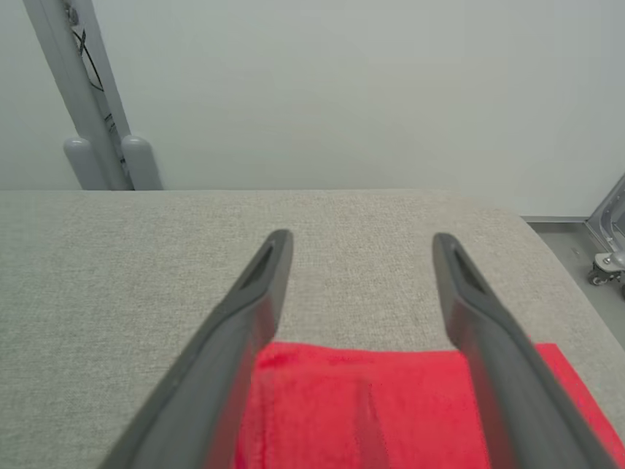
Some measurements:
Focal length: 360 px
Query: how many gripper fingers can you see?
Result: two fingers
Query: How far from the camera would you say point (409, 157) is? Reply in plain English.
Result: 24.2 inches from the camera.
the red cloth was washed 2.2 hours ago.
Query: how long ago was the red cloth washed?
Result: the red cloth was washed 2.2 hours ago.
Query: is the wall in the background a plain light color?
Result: yes, it is
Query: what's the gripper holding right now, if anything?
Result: it doesn't look like it's holding anything, the fingers are open.
